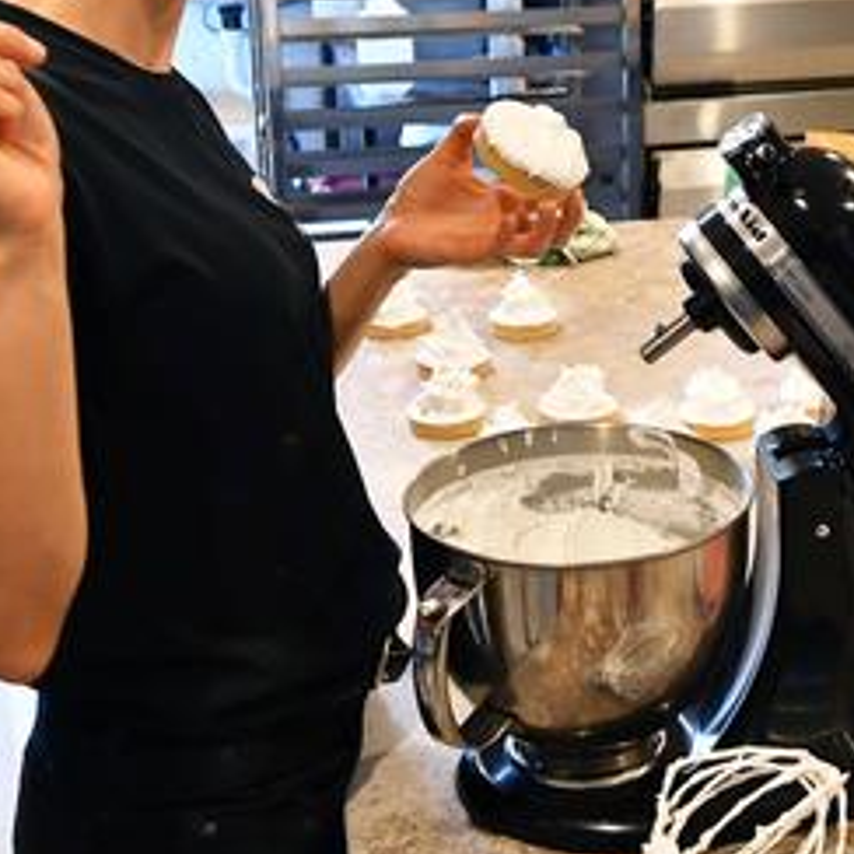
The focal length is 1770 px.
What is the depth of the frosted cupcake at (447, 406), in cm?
189.9
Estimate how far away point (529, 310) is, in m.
2.22
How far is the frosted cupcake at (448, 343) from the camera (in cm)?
203.9
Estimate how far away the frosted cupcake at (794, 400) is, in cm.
194.3
